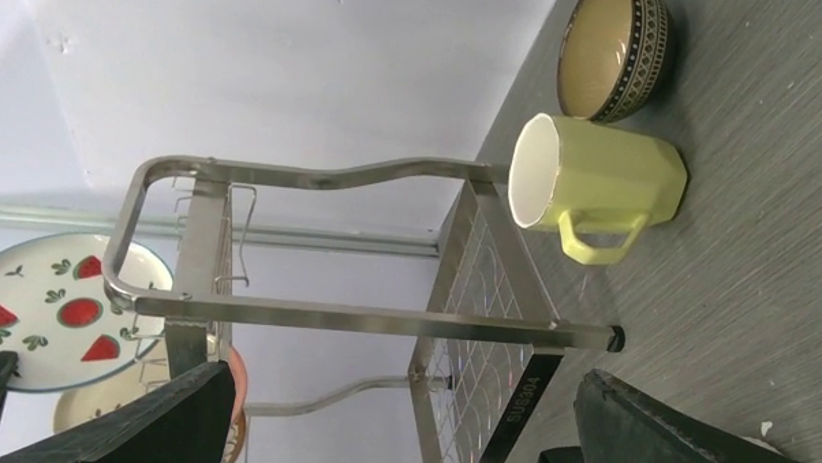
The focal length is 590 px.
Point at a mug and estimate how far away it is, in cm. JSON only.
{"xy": [600, 176], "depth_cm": 39.7}
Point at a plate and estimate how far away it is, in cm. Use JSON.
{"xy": [27, 306], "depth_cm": 57.6}
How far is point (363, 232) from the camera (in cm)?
110.7
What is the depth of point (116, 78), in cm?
77.5
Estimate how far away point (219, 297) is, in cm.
42.9
